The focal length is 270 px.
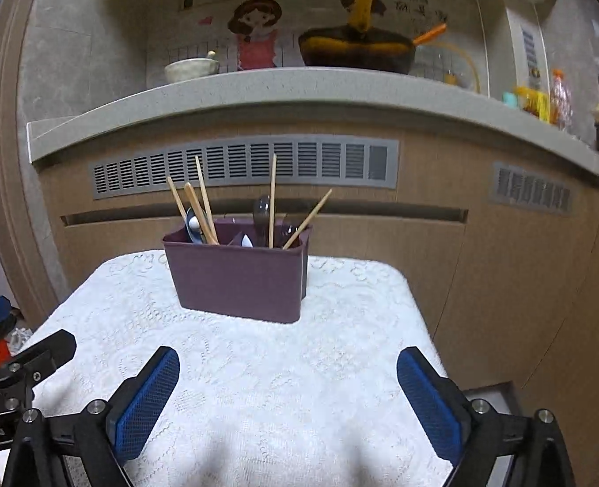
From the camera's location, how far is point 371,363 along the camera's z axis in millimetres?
268

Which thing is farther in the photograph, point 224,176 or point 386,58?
point 386,58

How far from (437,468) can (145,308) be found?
0.412 metres

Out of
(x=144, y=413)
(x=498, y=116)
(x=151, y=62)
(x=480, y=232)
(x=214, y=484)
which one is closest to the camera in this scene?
(x=144, y=413)

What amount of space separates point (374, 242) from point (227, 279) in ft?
0.870

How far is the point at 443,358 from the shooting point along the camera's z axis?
572 mm

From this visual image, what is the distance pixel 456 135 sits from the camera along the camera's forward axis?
382 mm

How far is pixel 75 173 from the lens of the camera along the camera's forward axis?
42.7 centimetres

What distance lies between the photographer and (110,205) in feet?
1.493

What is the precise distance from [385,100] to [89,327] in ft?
1.806

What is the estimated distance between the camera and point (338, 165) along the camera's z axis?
1.373ft

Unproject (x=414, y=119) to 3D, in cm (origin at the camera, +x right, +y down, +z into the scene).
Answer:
(18.5, -20.4, 38.0)

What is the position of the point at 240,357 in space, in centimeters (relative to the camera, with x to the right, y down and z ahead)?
(-6.5, 12.5, 27.7)

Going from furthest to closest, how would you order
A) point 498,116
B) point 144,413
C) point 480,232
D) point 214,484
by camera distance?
point 480,232
point 498,116
point 214,484
point 144,413

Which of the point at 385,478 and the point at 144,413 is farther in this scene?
the point at 385,478

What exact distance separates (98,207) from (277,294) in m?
0.446

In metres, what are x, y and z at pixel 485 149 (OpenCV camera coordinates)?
(0.332, -0.177, 0.383)

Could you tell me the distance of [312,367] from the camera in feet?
0.876

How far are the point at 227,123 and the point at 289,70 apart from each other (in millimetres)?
130

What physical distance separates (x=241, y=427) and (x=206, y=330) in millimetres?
148

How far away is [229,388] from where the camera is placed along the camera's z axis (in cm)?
23.6

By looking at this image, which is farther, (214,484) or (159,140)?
(159,140)

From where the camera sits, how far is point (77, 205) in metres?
0.456
